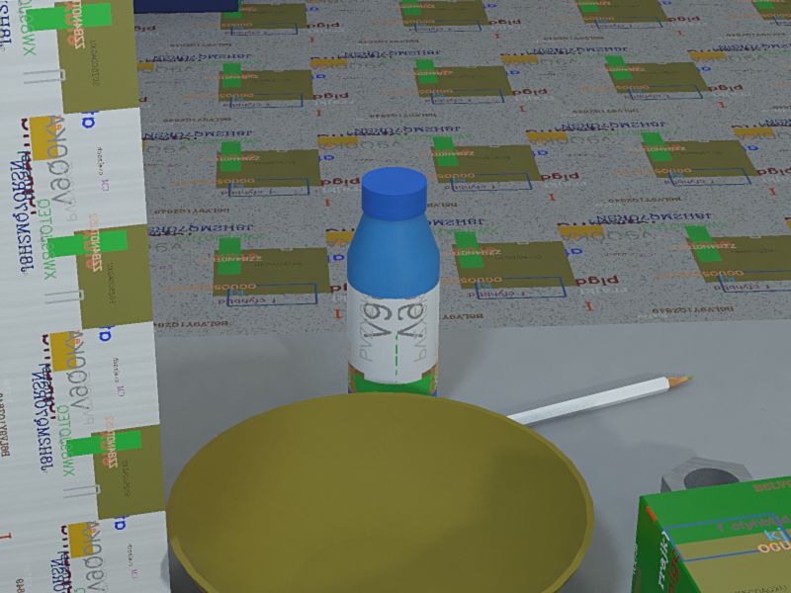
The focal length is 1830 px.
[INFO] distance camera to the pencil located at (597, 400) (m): 0.887
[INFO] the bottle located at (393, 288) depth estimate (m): 0.833
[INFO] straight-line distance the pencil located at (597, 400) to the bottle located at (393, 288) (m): 0.125
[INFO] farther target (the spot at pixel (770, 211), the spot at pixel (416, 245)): spot at pixel (770, 211)
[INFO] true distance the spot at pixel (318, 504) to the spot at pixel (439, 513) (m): 0.053
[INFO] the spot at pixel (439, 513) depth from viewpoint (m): 0.798
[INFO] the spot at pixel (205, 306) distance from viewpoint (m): 2.538
